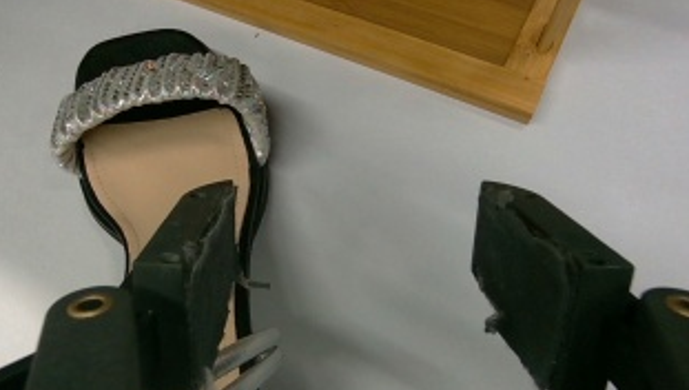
What depth does the camera see the surface at x=362, y=87 at? [mm] Return JSON. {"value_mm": 244}
What's the distance to the surface at x=23, y=91 from the camera position? [mm] Return JSON. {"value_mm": 254}
What depth does the camera see the surface at x=366, y=107 at? [mm] Return JSON. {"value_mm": 239}
